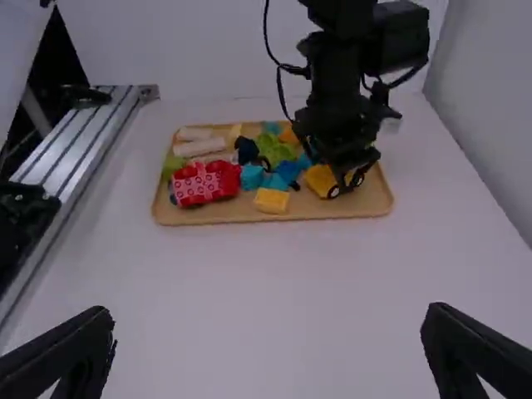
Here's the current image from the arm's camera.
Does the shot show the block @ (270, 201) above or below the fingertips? above
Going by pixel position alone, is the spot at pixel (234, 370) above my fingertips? no
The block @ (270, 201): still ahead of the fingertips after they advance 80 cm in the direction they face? no
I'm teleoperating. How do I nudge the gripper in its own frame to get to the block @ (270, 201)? right 0.3 cm, down 13.9 cm, forward 37.3 cm
